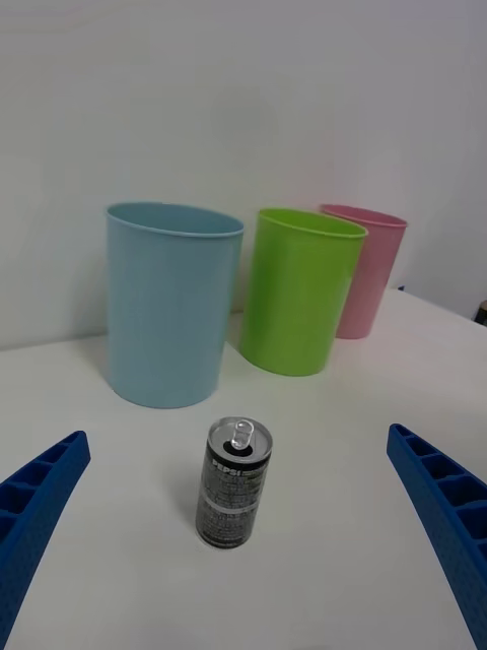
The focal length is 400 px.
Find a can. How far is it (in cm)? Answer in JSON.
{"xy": [233, 495], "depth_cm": 31.0}
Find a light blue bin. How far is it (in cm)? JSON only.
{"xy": [170, 301], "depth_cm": 42.6}
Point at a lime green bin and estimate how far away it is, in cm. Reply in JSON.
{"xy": [298, 287], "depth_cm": 54.5}
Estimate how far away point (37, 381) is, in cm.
50.4
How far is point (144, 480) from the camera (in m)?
0.39
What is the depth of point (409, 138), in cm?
84.0
